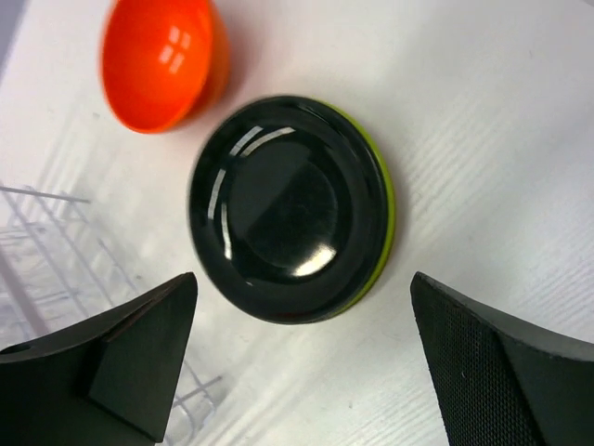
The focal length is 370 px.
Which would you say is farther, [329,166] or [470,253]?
[329,166]

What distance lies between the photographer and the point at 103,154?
0.365 meters

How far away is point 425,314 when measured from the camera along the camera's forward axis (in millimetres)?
130

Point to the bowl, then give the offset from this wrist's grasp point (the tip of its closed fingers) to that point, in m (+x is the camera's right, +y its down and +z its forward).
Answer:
(162, 60), offset (-0.109, -0.149, 0.134)

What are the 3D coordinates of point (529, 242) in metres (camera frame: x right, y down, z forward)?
(0.123, 0.007, 0.198)

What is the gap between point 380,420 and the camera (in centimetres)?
24.1

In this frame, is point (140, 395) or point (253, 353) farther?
point (253, 353)

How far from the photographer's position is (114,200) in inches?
14.18

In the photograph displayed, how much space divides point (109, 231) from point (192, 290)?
26.9 cm

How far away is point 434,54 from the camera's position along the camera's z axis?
21.6cm

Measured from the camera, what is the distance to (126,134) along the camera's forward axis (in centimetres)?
34.7

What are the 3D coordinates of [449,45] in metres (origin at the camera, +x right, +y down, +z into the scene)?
(0.085, -0.107, 0.212)

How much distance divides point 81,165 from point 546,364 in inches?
17.12

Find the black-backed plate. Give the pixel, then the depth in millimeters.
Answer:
(288, 209), 250 millimeters

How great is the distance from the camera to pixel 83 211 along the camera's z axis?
1.267 feet

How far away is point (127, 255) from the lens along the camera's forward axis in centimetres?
35.5

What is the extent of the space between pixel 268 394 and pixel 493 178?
0.727 feet

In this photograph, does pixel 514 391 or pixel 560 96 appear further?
pixel 560 96

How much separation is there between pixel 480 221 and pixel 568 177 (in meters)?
0.048
